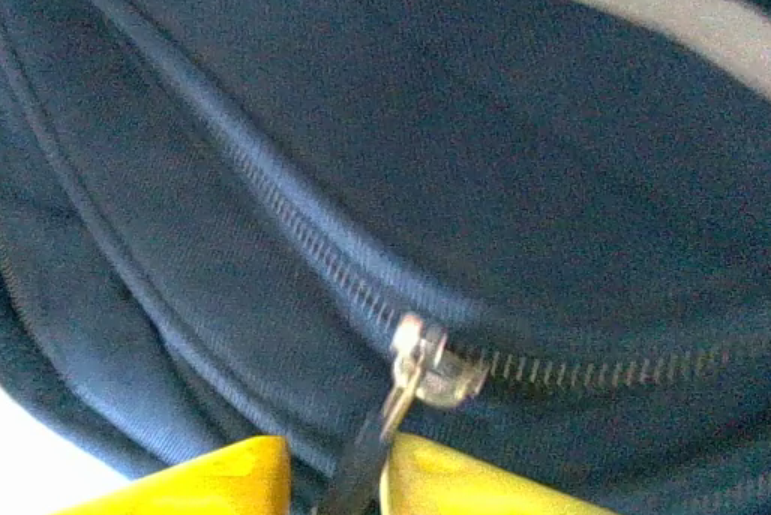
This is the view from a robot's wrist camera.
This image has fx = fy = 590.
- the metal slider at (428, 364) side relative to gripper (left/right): Right.
